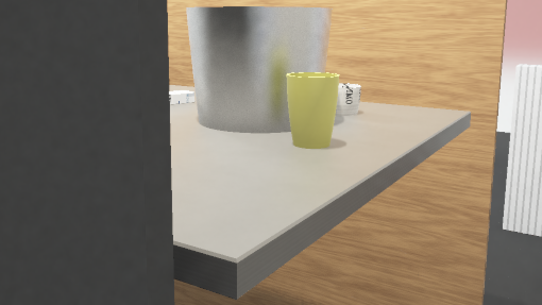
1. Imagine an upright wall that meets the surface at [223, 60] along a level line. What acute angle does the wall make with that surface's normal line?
approximately 85 degrees
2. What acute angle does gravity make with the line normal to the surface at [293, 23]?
approximately 85 degrees
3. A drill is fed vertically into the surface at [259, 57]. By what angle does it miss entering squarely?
approximately 85 degrees
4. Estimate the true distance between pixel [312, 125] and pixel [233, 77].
approximately 6 in
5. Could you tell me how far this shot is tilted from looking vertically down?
approximately 76 degrees
